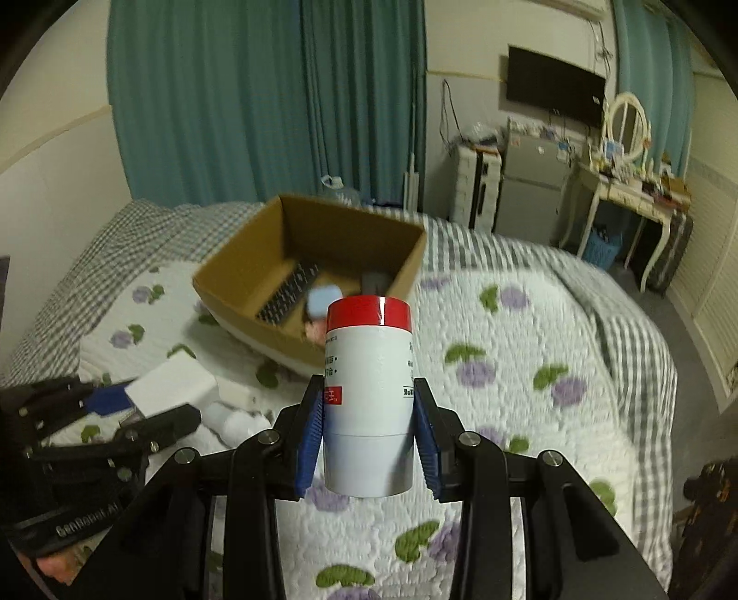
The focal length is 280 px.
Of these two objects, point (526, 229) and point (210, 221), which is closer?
point (210, 221)

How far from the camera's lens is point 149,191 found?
2.848 ft

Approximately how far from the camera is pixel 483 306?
0.356 meters

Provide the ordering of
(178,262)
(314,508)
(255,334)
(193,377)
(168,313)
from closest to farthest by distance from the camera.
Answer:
1. (193,377)
2. (314,508)
3. (255,334)
4. (168,313)
5. (178,262)

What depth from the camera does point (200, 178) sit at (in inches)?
44.00

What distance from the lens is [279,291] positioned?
380mm

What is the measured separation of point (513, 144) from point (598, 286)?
4.448 ft

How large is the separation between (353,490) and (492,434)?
0.727 ft

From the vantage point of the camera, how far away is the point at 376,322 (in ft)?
0.335

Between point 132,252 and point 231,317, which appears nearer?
point 231,317

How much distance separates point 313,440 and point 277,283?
35.3 cm

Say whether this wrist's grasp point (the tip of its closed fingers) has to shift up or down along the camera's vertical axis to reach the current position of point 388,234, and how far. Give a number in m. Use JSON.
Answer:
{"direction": "up", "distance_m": 0.130}

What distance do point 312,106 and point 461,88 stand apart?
1.116 meters

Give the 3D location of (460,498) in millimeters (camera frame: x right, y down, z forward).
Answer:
(25, 52, 63)

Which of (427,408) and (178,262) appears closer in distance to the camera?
(427,408)

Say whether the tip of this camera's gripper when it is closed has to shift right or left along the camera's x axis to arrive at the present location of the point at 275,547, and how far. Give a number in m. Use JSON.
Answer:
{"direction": "left", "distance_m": 0.021}

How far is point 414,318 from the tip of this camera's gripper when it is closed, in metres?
0.250

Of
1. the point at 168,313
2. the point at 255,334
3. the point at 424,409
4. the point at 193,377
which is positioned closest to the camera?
the point at 424,409

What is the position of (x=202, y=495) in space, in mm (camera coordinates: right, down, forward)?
(-46, 51, 56)

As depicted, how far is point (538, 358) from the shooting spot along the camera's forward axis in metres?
0.295

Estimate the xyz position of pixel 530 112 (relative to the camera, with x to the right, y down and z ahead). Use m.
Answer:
(1.093, -1.340, 1.342)

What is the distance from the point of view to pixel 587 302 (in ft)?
1.032

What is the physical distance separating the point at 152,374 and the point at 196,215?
66.5cm

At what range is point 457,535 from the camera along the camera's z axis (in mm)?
176

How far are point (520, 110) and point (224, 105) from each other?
182.4 cm

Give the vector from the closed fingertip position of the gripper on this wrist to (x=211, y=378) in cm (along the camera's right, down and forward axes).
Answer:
(-9.5, 0.4, 1.8)

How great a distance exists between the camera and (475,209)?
63.11 inches
